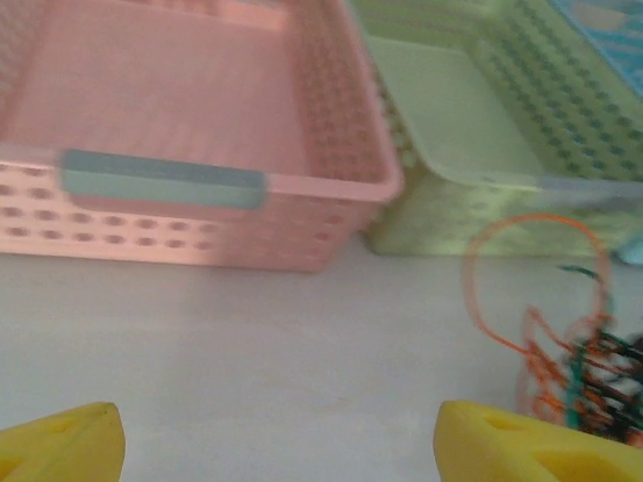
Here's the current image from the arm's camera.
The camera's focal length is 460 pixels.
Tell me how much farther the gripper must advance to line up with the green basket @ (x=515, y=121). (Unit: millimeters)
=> approx. 363 mm
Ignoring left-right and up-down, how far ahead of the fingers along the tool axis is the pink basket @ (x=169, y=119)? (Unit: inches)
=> approx. 9.9 in
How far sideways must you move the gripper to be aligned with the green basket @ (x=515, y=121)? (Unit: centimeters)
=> right 22.1 cm
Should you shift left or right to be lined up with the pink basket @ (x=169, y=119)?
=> left
